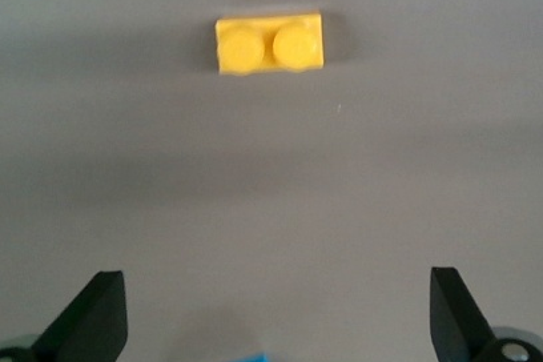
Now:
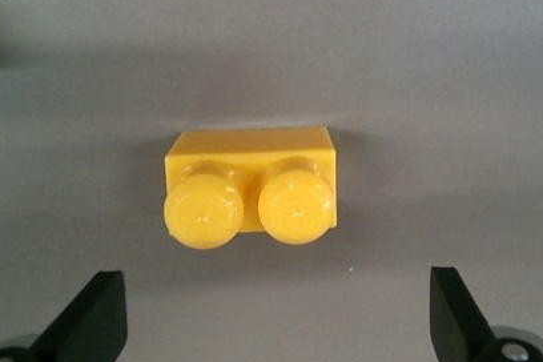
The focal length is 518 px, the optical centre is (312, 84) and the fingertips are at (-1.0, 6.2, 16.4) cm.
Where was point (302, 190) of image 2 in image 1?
[299, 37]
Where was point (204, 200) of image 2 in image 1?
[240, 42]
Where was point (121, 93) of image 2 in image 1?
out of view
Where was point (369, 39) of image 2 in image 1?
out of view
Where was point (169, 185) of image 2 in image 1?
[219, 37]
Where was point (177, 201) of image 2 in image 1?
[225, 42]
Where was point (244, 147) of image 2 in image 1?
[264, 17]
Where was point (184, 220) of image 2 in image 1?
[229, 53]
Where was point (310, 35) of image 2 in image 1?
out of view
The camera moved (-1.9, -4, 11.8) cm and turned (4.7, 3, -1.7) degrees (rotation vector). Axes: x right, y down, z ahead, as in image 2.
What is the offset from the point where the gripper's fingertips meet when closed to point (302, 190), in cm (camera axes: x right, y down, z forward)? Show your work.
In image 1: (299, 37)
Lens distortion: small
With the camera's turn undone = (299, 37) rotated by (-4.7, -3, 1.7) degrees = (273, 79)
Disparity in y = 79 − 190 = -111 px
Pixels from centre = 79 − 84 = -5 px
Depth = (focal length × move down − pixels from centre × move ahead) / disparity = (518 × (-4) − (-5) × 11.8) / (-111) = (-2072 − (-59)) / (-111) = -2013 / (-111) = 18.1 cm
Right of the camera = (x − centre x) × depth / focal length = (302 − 312) × 18.1 / 518 = -0.3 cm
Down from the camera = (y − centre y) × depth / focal length = (190 − 84) × 18.1 / 518 = 3.7 cm
From the fingertips = (right, down, depth) − fingertips = (-0.3, 3.7, 18.1) − (-1.0, 6.2, 16.4) = (0.7, -2.5, 1.7) cm
Is that point where the fingertips would close? no
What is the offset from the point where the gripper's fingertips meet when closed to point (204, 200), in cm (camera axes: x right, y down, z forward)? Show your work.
In image 1: (240, 42)
Lens distortion: small
With the camera's turn undone = (240, 42) rotated by (-4.7, -3, 1.7) degrees = (213, 82)
Disparity in y = 82 − 200 = -118 px
Pixels from centre = 82 − 84 = -2 px
Depth = (focal length × move down − pixels from centre × move ahead) / disparity = (518 × (-4) − (-2) × 11.8) / (-118) = (-2072 − (-23.6)) / (-118) = -2048.4 / (-118) = 17.4 cm
Right of the camera = (x − centre x) × depth / focal length = (204 − 312) × 17.4 / 518 = -3.6 cm
Down from the camera = (y − centre y) × depth / focal length = (200 − 84) × 17.4 / 518 = 3.9 cm
From the fingertips = (right, down, depth) − fingertips = (-3.6, 3.9, 17.4) − (-1.0, 6.2, 16.4) = (-2.6, -2.3, 1.0) cm
Is that point where the fingertips would close? no
